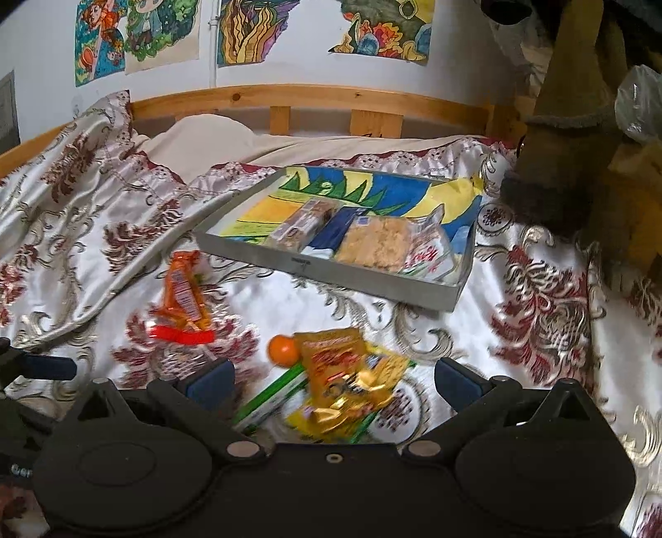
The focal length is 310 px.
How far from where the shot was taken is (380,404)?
21.9 centimetres

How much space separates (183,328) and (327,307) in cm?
15.2

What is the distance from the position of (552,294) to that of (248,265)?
361mm

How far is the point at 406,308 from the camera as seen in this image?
1.035ft

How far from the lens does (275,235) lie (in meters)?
0.363

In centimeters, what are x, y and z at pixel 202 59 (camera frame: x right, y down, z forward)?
(-34.2, -58.3, 58.4)

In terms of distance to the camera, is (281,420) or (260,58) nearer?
(281,420)

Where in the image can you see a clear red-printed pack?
(430, 253)

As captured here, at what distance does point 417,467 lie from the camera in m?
0.050

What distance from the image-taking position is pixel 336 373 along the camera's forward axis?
0.772 feet

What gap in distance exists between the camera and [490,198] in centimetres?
40.6

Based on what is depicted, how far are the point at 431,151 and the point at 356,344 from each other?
0.460 meters

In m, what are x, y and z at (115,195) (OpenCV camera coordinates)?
(-0.399, -0.165, 0.441)

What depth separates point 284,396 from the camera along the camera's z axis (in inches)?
9.29

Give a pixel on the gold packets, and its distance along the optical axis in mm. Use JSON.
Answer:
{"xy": [348, 373], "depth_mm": 235}

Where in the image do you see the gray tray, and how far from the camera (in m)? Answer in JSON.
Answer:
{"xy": [331, 271], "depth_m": 0.322}

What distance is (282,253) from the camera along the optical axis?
33.9cm

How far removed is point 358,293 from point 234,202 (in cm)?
27.1

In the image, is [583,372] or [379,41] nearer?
[583,372]

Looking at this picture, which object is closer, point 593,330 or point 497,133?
point 593,330

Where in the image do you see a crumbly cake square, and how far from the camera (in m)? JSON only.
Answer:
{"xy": [375, 242], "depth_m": 0.349}

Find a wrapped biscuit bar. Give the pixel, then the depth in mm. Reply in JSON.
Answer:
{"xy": [300, 226], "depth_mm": 376}

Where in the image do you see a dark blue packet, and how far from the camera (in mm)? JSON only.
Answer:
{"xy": [337, 230], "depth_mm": 396}
